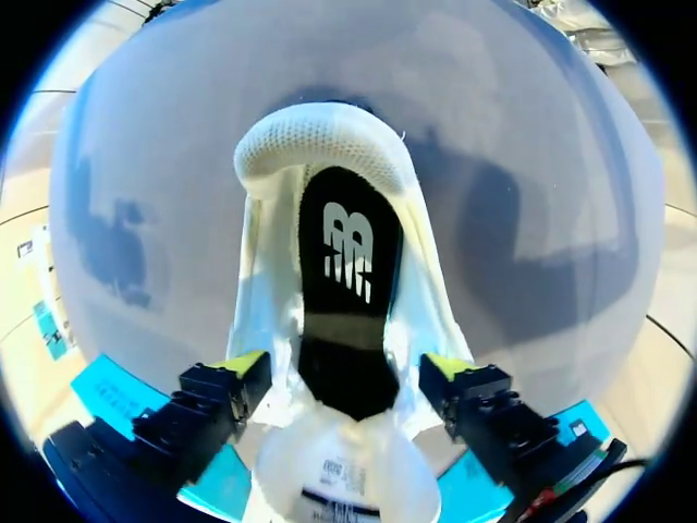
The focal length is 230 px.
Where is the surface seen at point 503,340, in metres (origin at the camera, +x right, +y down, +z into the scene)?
(0.161, 0.075, 0.188)

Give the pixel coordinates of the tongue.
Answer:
(339,474)

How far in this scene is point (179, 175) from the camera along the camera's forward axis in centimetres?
15.9

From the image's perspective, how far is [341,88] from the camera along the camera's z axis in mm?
135

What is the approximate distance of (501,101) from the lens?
0.125 metres

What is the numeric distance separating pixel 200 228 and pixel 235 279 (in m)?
0.056

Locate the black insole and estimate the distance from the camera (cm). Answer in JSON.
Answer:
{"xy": [349, 283], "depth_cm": 13.6}

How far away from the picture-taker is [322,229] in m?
0.126

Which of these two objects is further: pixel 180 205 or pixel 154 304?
pixel 154 304

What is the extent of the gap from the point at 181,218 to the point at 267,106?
125 mm

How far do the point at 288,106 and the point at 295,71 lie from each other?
0.114 feet

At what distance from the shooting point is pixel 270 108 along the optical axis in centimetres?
14.1

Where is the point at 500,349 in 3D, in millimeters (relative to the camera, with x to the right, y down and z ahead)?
(161, 86, 191)

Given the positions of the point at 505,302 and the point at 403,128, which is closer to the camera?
the point at 403,128

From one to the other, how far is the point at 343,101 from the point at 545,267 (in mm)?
232

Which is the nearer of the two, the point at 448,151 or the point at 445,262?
the point at 448,151

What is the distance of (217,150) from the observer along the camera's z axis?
152 millimetres

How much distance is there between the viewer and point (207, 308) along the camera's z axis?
0.639 feet

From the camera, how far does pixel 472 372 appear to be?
0.076 m
